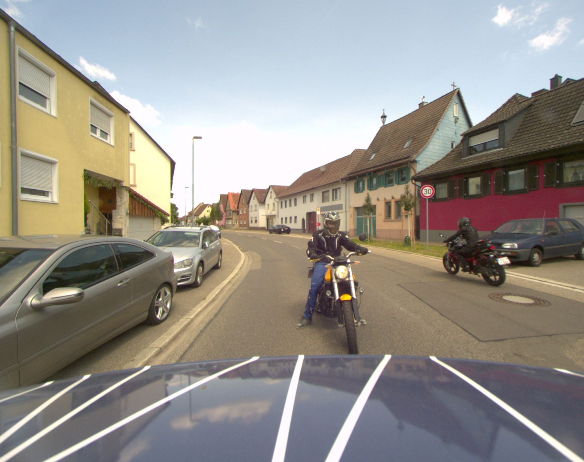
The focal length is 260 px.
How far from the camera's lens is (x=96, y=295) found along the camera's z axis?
9.42 feet

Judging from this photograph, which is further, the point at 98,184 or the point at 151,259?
the point at 98,184

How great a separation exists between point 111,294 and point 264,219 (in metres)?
53.9

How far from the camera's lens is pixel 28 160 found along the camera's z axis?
7.51 metres

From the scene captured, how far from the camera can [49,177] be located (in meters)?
8.32

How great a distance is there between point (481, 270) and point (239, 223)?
252ft

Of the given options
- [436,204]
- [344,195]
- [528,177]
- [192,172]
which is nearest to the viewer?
[528,177]

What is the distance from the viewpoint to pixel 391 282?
6814 millimetres

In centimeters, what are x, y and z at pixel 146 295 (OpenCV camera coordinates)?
(-203, 90, 369)

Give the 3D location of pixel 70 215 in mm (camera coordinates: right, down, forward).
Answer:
(-7526, -519, 9052)

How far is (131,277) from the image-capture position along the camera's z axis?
3.53 metres

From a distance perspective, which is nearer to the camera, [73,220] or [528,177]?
[73,220]

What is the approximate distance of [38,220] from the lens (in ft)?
25.9

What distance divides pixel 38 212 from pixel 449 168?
18.7 metres

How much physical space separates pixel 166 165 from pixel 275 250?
13.3 m

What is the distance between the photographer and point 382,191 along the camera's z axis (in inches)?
854

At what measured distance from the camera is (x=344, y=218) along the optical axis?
89.2ft

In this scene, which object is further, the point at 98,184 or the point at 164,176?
the point at 164,176

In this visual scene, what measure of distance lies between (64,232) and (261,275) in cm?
667

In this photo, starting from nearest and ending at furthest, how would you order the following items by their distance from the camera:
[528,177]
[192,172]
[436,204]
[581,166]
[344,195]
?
[581,166] < [528,177] < [436,204] < [192,172] < [344,195]

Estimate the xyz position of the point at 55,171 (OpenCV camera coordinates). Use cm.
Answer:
(-747, -190, 840)

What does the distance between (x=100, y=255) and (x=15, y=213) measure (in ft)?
20.8

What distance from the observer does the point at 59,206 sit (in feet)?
28.3
